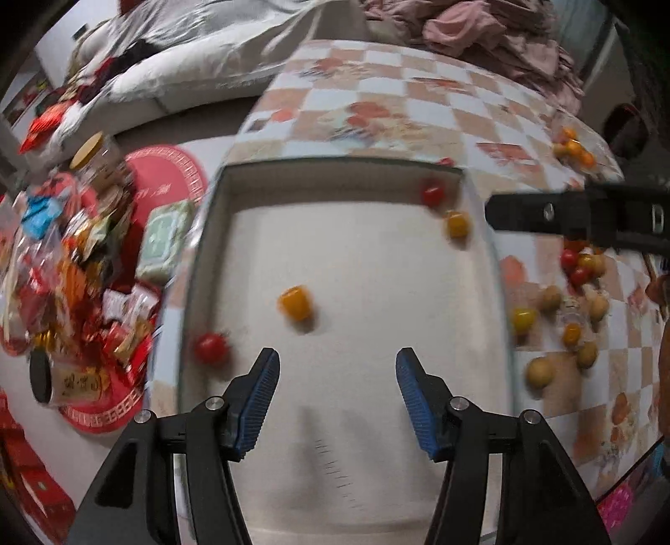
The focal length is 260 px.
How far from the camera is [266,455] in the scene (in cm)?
14.1

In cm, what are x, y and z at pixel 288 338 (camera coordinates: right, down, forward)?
(-3.3, 3.5, 16.8)

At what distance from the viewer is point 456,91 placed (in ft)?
0.954

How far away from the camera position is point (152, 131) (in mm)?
1036

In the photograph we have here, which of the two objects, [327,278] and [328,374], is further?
[327,278]

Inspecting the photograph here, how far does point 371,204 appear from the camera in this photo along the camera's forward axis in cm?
20.7

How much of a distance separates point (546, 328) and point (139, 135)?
1.919 metres

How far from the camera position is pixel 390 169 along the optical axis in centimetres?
19.4

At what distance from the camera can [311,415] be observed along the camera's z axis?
0.151 metres

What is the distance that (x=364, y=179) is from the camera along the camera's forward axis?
20.4 centimetres

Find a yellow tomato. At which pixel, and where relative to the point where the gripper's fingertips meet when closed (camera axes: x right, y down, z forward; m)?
(295,302), offset (-0.026, -0.025, 0.028)

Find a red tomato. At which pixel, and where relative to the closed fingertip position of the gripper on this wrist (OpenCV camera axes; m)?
[210, 347], offset (-0.081, 0.004, 0.017)

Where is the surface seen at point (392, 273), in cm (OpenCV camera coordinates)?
(4.0, -1.0, 18.6)

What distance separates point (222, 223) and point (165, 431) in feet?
0.553

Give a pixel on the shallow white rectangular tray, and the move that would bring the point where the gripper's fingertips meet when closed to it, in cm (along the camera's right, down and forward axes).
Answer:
(479, 220), offset (11.0, -8.6, 4.3)

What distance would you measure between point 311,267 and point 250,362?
8.0 centimetres

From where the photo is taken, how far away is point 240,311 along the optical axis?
0.575 feet

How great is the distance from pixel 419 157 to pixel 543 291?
18.0cm

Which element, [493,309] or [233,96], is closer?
[493,309]

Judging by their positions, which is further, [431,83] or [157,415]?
[431,83]
